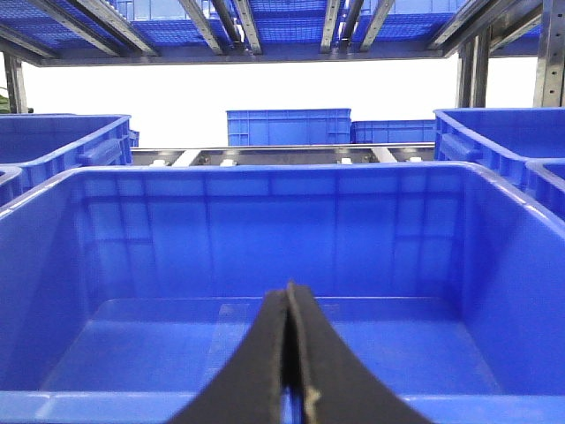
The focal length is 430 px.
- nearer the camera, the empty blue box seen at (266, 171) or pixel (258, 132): The empty blue box seen at (266, 171)
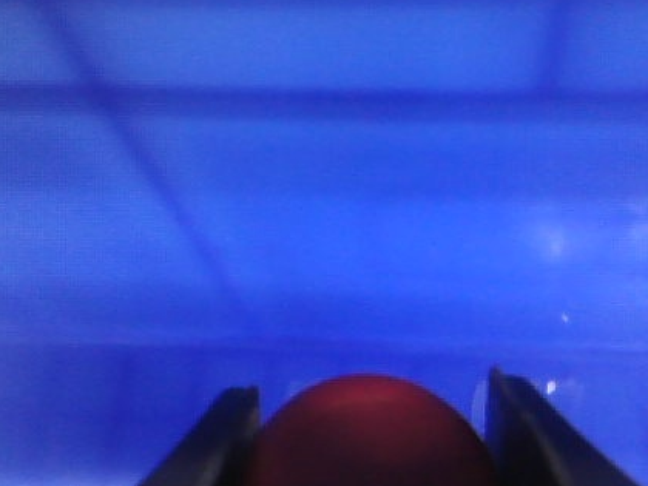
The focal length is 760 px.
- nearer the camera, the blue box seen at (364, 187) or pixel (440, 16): Pixel (440, 16)
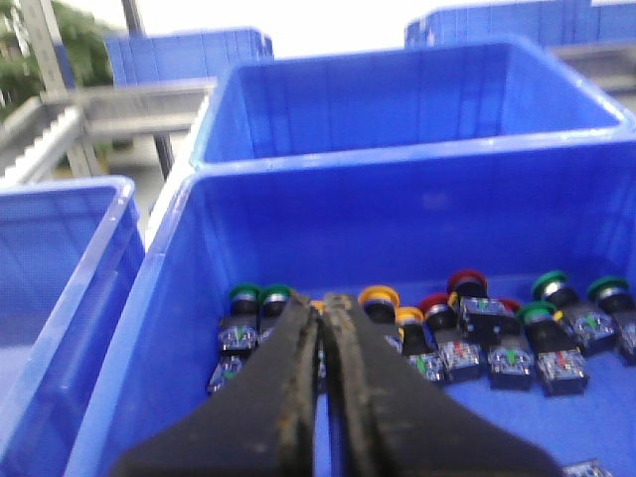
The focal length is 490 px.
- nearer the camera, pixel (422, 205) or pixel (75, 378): Pixel (75, 378)
